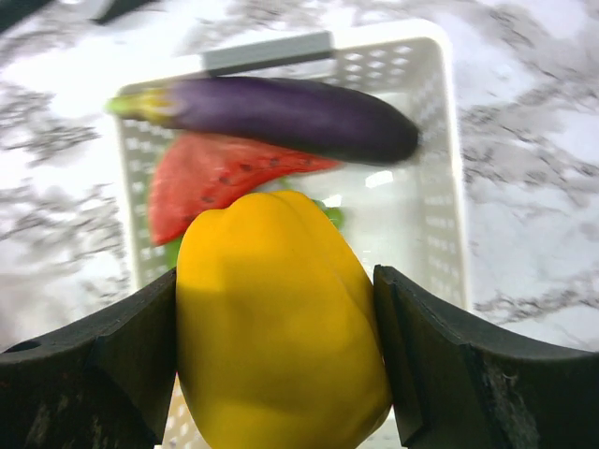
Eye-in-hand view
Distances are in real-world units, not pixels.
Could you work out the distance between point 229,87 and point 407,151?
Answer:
around 126 mm
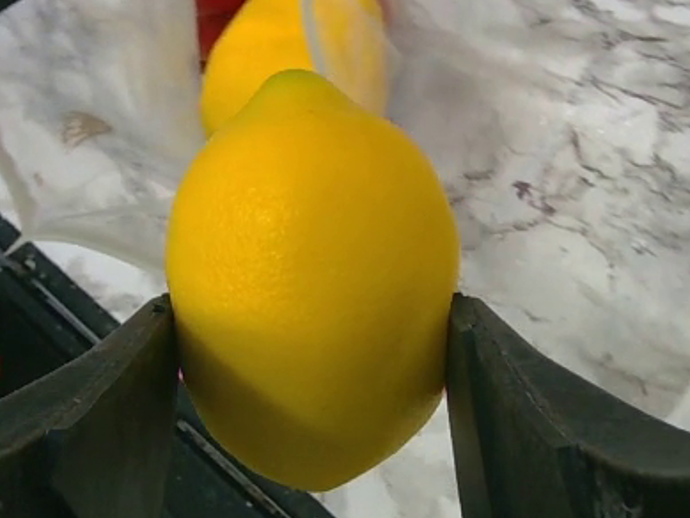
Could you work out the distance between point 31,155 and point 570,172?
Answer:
around 373 mm
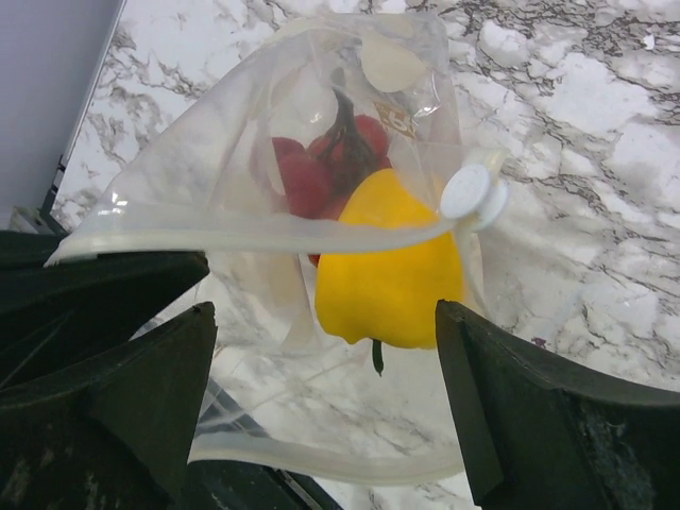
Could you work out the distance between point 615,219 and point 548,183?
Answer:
around 45 mm
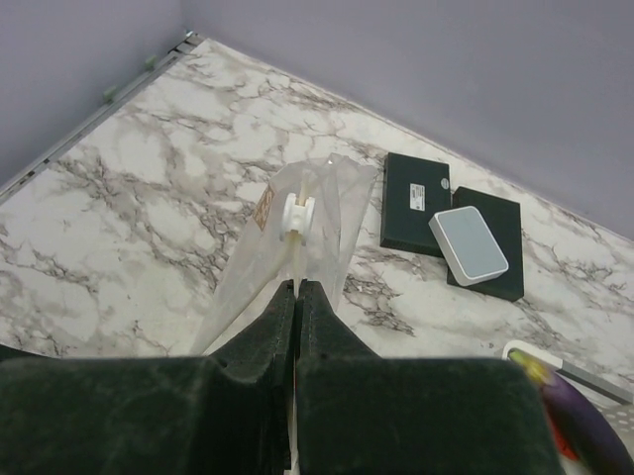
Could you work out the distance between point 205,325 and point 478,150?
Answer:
around 509 mm
